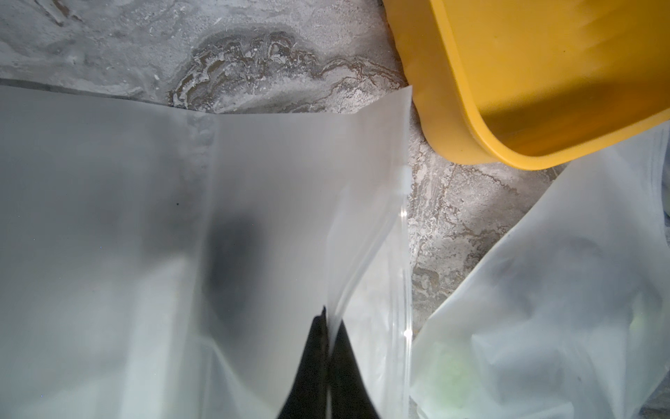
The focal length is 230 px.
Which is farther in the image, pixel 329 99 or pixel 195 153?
pixel 329 99

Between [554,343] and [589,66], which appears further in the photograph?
[589,66]

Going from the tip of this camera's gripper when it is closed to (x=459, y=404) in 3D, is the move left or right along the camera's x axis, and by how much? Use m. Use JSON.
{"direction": "right", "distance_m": 0.082}

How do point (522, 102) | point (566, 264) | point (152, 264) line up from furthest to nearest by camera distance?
1. point (522, 102)
2. point (566, 264)
3. point (152, 264)

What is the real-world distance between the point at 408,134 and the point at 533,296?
0.15m

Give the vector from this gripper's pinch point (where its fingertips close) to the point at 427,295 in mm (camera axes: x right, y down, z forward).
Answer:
(86, 29, 110)

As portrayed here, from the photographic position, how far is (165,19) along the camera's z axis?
0.17 m

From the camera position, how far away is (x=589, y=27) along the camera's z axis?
23.8 centimetres

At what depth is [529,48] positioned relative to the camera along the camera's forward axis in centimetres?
23.5

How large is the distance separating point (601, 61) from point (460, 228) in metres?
0.22

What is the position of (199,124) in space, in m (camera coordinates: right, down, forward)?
(-0.096, -0.051, 0.173)

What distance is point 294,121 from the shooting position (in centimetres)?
18.7

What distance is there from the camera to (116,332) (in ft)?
0.51

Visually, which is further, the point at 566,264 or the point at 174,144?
the point at 566,264

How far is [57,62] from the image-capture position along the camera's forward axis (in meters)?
0.16

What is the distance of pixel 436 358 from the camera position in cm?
15.4

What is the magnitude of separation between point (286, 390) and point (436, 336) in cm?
11.9

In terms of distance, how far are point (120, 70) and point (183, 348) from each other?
188 mm

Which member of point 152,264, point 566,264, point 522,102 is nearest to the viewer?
point 152,264

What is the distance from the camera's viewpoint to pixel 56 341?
0.491 feet

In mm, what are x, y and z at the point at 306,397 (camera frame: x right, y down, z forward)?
(-6, 48, 60)

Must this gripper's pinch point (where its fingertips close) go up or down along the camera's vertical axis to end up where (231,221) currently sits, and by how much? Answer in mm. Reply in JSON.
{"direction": "up", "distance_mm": 35}

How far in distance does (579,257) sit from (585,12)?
234 millimetres

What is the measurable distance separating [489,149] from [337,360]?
136 millimetres

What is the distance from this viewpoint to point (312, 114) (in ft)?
0.62

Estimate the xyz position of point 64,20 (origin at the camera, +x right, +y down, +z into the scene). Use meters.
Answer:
(-0.181, -0.113, 0.158)

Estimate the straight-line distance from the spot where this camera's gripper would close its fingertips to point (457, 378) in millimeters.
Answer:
116
